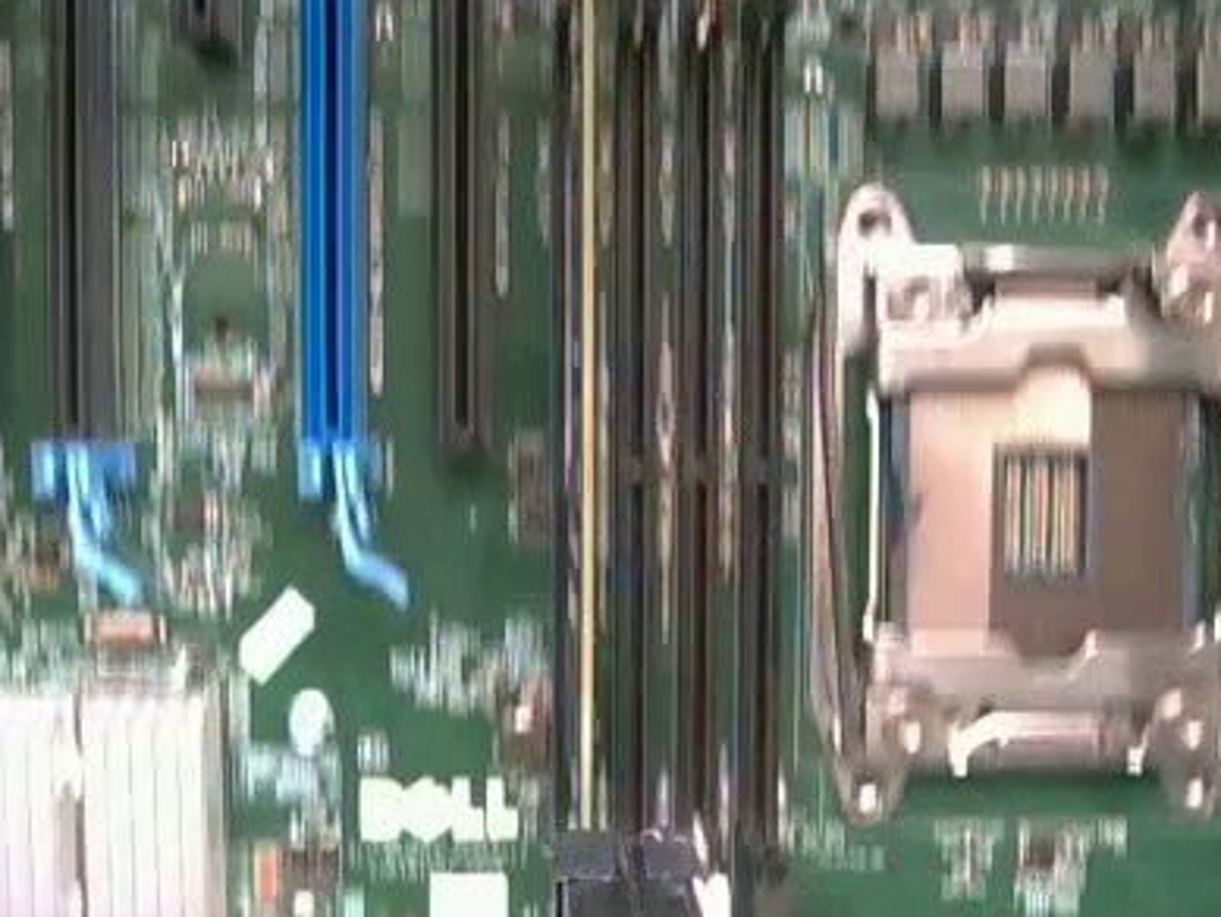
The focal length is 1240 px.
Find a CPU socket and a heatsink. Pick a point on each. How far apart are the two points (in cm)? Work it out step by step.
CPU socket: at (1049, 569), depth: about 20.4 cm
Heatsink: at (73, 796), depth: about 19.9 cm
Offset in the image plane: about 16.4 cm
Depth offset = 20.4 - 19.9 = 0.5 cm
Distance = sqrt(offset in the image plane^2 + depth offset^2) = sqrt(16.4^2 + 0.5^2) = 16.4 cm
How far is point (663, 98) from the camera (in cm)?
20.1
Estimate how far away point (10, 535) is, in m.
0.204
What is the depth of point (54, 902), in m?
0.199
